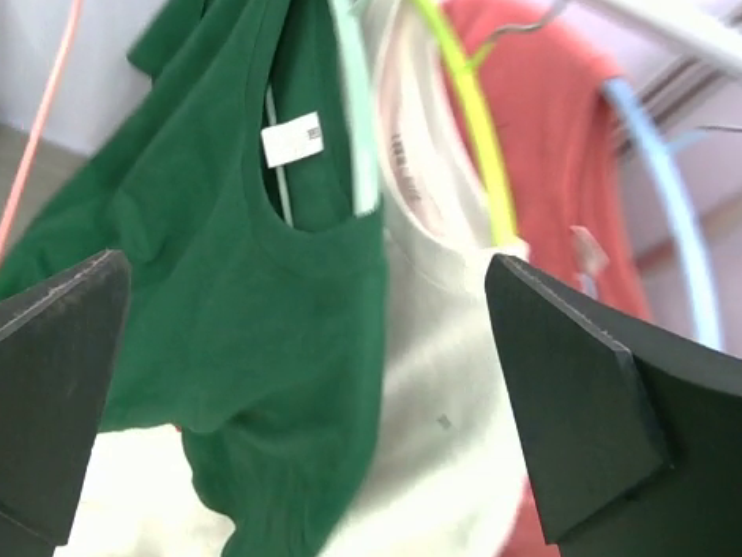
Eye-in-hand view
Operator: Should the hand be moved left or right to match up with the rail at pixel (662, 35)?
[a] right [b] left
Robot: [a]
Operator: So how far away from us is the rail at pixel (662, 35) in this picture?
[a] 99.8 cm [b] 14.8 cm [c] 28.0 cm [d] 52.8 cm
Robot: [c]
